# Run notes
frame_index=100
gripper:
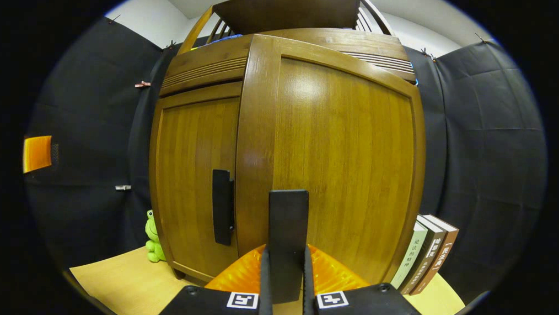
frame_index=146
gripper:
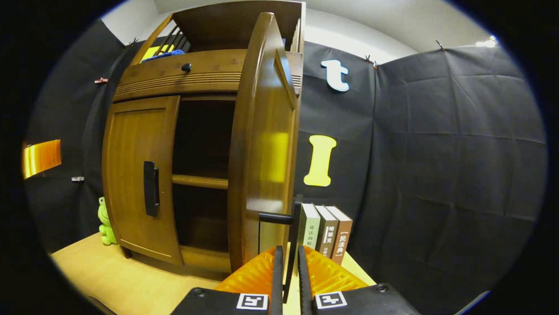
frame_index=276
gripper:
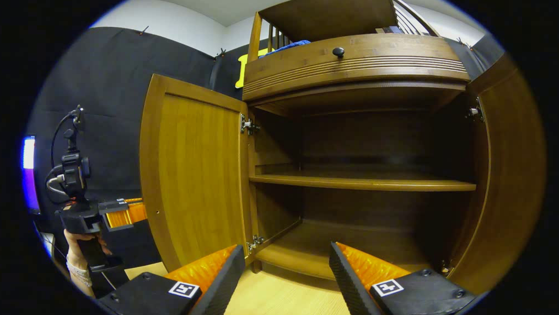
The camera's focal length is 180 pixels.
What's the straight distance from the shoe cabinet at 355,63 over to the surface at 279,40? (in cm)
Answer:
67.1 centimetres
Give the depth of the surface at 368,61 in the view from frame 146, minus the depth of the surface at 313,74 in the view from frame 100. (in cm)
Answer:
90.5 centimetres
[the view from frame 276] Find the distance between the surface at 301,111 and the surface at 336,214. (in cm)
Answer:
47.7 centimetres
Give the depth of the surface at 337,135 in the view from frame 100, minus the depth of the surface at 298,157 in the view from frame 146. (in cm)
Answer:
-81.2 centimetres
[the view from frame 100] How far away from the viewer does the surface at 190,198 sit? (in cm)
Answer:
31.6 centimetres
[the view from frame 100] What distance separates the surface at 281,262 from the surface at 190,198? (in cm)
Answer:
26.9 centimetres
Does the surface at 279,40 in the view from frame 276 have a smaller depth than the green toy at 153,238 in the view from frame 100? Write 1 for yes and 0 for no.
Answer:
0
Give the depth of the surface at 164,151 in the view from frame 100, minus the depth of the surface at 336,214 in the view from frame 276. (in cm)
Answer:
-33.0 centimetres
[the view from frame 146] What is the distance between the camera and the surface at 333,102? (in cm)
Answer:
98.6 centimetres
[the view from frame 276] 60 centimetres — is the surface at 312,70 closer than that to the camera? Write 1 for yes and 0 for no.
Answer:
1
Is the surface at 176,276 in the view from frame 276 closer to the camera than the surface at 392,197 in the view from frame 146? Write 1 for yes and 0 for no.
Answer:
1
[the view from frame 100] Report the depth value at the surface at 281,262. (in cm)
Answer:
11.7 centimetres
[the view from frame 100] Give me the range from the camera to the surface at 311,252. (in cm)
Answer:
11.6 centimetres
